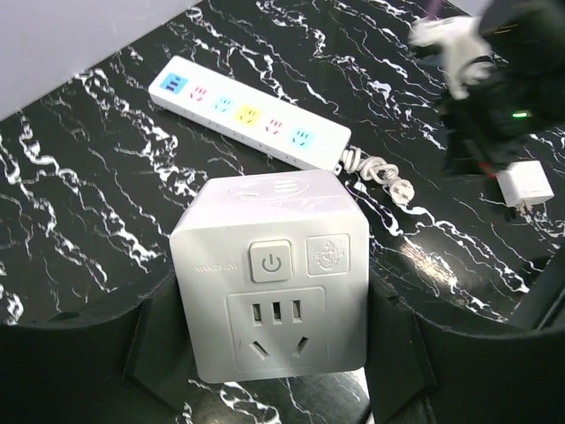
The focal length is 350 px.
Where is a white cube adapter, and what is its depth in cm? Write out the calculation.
Position in the image: (269, 249)
Edges: (178, 283), (367, 267)
Size in pixels = sqrt((367 - 178)^2 + (283 - 267)^2) = 190 px
Real size ≈ 5.7 cm
Distance from the camera = focal length * real size / size in pixels = 350 * 5.7 / 190 = 10.5 cm
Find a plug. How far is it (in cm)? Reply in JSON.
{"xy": [524, 185], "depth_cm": 47.2}
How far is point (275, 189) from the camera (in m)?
0.133
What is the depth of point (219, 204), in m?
0.118
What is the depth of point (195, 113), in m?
0.497
